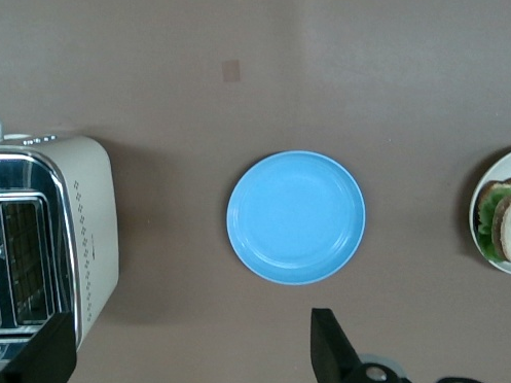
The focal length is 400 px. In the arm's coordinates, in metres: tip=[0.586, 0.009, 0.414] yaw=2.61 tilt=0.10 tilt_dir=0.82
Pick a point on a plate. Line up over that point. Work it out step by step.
Plate: pixel (296, 205)
Spot straight below the gripper: (220, 158)
Gap right in the picture ~ 0.111 m
Gap up in the picture ~ -0.070 m
Picture right, in the arm's axes = (cos(yaw), sin(yaw)) = (cos(2.61), sin(2.61)) = (-0.862, 0.507)
Picture up, in the arm's axes = (-sin(yaw), cos(yaw)) = (-0.507, -0.862)
Move = gap right * picture right + gap up * picture up = 0.111 * (-0.862, 0.507) + (-0.070) * (-0.507, -0.862) = (-0.060, 0.117) m
Goal = tip + move = (0.586, 0.009) + (-0.060, 0.117) = (0.526, 0.126) m
Length of the move = sqrt((-0.060)**2 + 0.117**2) = 0.131 m
Lined up before moving (within 0.02 m)? 0.131 >= 0.02, so no
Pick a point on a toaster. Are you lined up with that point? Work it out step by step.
Toaster: pixel (20, 207)
Spot straight below the gripper: (220, 158)
Gap right in the picture ~ -0.213 m
Gap up in the picture ~ -0.024 m
Picture right, in the arm's axes = (cos(yaw), sin(yaw)) = (cos(2.61), sin(2.61)) = (-0.862, 0.507)
Picture up, in the arm's axes = (-sin(yaw), cos(yaw)) = (-0.507, -0.862)
Move = gap right * picture right + gap up * picture up = -0.213 * (-0.862, 0.507) + (-0.024) * (-0.507, -0.862) = (0.196, -0.087) m
Goal = tip + move = (0.586, 0.009) + (0.196, -0.087) = (0.782, -0.078) m
Length of the move = sqrt(0.196**2 + (-0.087)**2) = 0.214 m
Lined up (within 0.02 m)? 0.214 >= 0.02, so no
